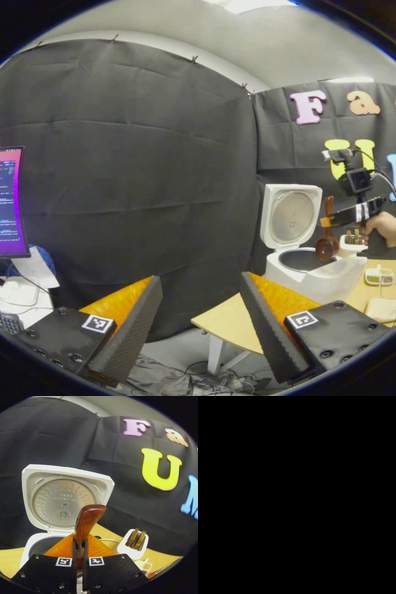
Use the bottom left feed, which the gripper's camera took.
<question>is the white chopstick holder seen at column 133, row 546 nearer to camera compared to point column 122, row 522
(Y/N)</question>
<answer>Y.</answer>
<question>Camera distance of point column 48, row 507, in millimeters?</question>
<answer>212 millimeters.</answer>
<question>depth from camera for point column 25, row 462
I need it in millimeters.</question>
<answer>518 millimeters.</answer>
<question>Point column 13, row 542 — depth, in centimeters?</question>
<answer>45.4 centimeters.</answer>
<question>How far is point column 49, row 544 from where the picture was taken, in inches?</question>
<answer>8.7 inches.</answer>
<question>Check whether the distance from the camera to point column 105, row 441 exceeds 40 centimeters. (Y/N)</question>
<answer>Y.</answer>
